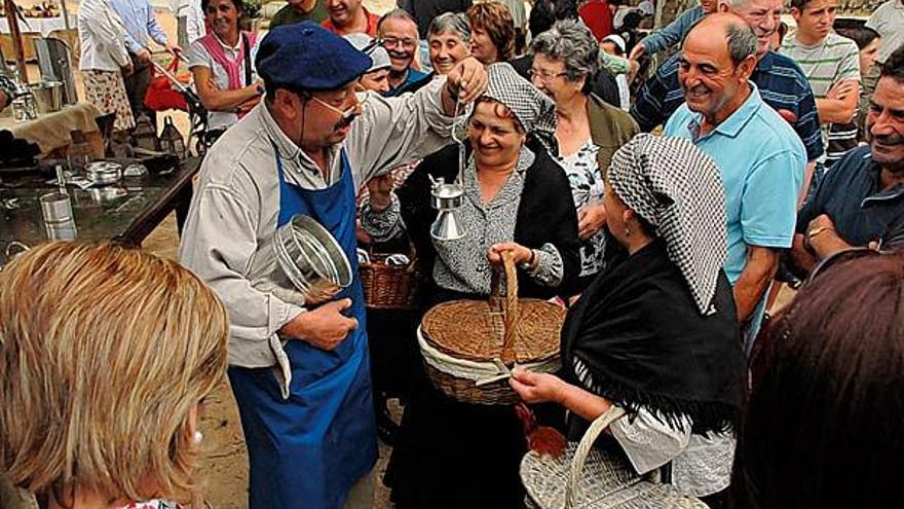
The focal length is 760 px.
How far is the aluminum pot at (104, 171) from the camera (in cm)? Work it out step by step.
Opposite edges: (86, 173), (122, 173)
True size ≈ 19.1 cm
Size in pixels = 122 - 86 = 36 px
Distance from the camera = focal length × true size / size in pixels = 760 × 19.1 / 36 = 403.2 cm
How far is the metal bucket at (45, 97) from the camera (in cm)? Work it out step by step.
Opposite edges: (29, 86), (63, 86)
True size ≈ 26.0 cm
Size in pixels = 63 - 29 = 34 px
Distance from the camera = focal length × true size / size in pixels = 760 × 26.0 / 34 = 581.2 cm
